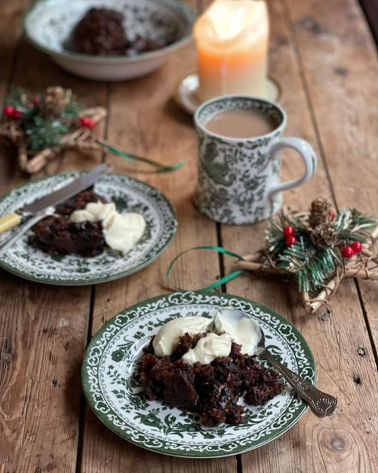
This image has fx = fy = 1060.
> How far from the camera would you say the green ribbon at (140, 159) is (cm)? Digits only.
107.9
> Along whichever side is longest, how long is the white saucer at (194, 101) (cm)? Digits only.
11.8
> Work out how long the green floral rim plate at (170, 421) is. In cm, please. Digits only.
17.4
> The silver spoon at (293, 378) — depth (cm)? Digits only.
78.8
